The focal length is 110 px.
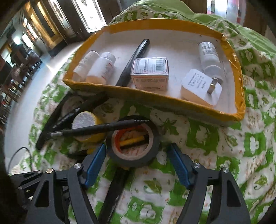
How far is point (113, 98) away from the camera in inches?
6.12

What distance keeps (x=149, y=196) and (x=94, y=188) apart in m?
0.076

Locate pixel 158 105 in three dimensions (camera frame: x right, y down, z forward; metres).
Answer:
(0.025, -0.012, 0.123)

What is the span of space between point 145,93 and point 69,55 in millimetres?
1988

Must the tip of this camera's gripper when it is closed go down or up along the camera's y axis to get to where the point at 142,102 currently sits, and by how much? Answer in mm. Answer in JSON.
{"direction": "up", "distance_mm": 54}

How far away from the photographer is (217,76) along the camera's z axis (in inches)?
4.15

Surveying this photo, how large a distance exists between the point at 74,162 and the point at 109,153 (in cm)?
7.7

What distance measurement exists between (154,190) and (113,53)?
254mm

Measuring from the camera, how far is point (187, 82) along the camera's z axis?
0.373ft

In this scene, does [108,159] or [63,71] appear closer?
[108,159]

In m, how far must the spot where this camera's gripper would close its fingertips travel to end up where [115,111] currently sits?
0.059

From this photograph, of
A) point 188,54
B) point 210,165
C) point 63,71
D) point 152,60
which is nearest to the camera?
point 210,165

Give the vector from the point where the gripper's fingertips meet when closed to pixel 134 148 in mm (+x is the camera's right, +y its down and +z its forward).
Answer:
(-4, 4, -4)

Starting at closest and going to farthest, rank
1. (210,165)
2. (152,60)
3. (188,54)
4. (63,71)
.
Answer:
(210,165)
(152,60)
(188,54)
(63,71)

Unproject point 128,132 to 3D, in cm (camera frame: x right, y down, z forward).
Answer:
(-1.1, 2.1, 13.4)

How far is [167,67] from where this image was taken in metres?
0.115

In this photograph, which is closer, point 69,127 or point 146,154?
point 146,154

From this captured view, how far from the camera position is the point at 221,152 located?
9.6 centimetres

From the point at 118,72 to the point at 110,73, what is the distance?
0.067 ft

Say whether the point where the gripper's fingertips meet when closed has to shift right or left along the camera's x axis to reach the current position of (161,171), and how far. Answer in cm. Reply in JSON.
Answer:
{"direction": "right", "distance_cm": 2.6}

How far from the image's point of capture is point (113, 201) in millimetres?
97

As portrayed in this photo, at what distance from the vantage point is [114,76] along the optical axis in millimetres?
169

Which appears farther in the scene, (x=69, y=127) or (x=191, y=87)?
(x=69, y=127)

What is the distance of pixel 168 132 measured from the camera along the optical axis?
4.71 inches

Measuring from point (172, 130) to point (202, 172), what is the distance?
64 millimetres

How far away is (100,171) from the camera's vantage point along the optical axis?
12.4cm

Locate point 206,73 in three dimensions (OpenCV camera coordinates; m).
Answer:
(0.098, -0.061, 0.119)
